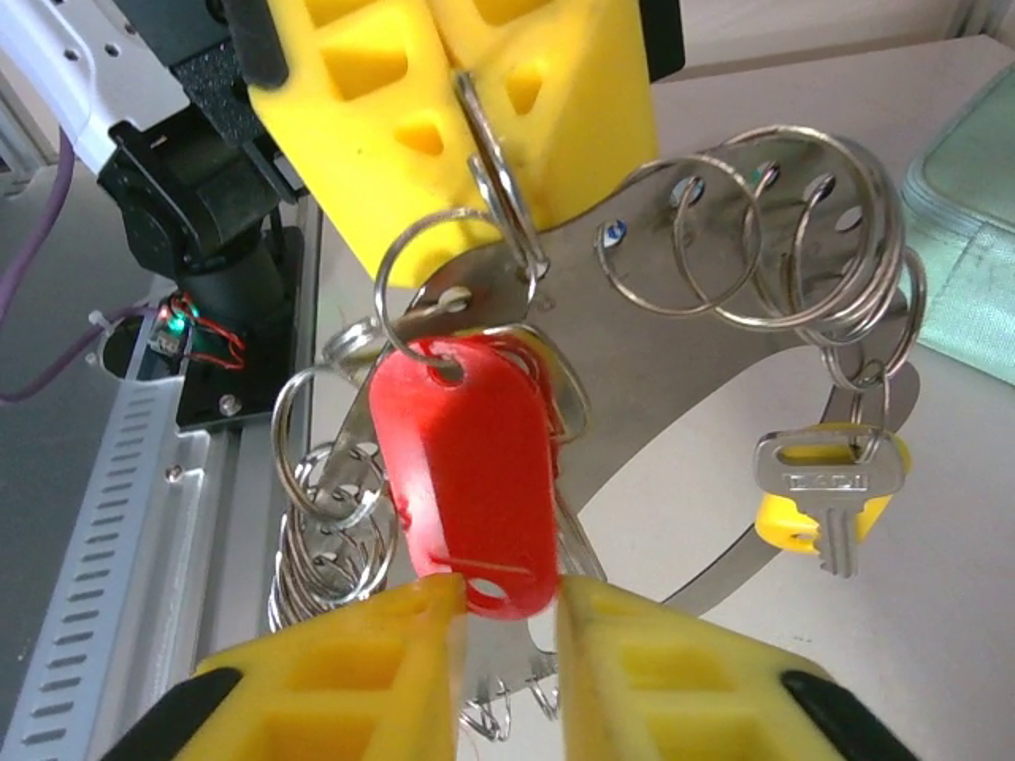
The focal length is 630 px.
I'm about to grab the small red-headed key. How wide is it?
2.1 cm
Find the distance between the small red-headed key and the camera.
7.3 cm
